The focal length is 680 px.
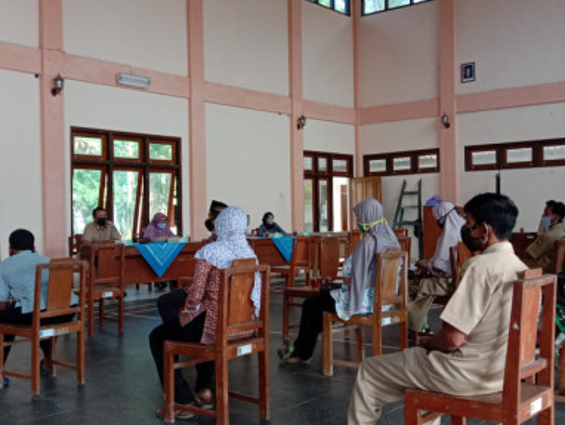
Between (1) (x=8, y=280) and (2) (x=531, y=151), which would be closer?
(1) (x=8, y=280)

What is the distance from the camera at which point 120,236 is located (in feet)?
31.2

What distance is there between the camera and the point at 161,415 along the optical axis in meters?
3.57

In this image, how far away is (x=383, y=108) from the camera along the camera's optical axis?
45.4ft

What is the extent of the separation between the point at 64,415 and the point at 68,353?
174 cm

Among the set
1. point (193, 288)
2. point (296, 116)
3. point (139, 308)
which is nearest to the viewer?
point (193, 288)

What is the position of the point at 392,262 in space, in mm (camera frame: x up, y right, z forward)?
(-333, 730, 4516)

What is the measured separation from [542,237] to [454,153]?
6583mm

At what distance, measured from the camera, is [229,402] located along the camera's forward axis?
154 inches

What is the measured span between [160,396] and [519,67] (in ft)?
33.3

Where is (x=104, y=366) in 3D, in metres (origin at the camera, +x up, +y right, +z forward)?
(-1.11, -1.29, 4.90)

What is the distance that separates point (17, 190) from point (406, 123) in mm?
7729

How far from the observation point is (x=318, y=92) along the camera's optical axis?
13.4 m

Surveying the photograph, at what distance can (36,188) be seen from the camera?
8885 millimetres

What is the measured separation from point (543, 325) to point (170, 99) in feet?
28.6

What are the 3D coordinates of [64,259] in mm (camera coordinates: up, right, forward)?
(-315, -1453, 4512)

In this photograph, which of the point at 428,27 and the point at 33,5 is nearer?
the point at 33,5

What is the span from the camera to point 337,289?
4.62 m

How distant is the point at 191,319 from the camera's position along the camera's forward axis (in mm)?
3510

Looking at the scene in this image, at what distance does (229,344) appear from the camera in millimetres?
3449

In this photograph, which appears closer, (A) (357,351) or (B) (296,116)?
(A) (357,351)

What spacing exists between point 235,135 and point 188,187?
1.43 m

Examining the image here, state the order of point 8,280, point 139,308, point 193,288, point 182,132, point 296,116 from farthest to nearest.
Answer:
point 296,116 → point 182,132 → point 139,308 → point 8,280 → point 193,288
